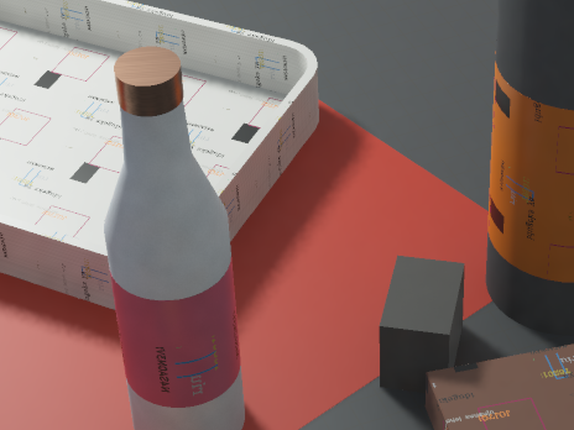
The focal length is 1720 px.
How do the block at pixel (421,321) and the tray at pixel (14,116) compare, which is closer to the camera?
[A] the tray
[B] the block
B
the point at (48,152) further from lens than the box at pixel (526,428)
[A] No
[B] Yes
B
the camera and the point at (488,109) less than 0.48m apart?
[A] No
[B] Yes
A
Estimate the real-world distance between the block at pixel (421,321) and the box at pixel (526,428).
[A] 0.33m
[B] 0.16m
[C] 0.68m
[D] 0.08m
D
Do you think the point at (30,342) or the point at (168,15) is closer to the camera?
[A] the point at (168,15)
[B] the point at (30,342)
B
